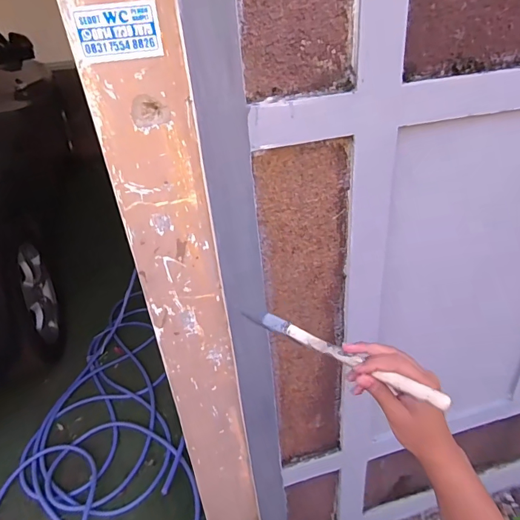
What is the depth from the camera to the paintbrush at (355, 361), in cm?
43.3
